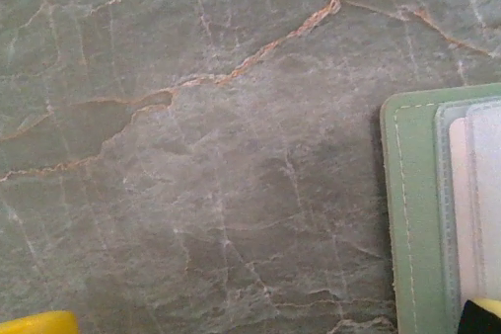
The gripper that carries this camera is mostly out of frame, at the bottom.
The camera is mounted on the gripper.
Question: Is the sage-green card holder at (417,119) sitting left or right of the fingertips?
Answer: In this image, the sage-green card holder sits on the gripper's right.

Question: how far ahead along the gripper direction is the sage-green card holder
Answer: Only counting the approach direction, the sage-green card holder is forward of the fingertip plane by 1.2 inches.

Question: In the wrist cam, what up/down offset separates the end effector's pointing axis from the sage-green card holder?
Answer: In tool coordinates, the vertical delta from the gripper's pointing axis to the sage-green card holder is 1.6 inches up.

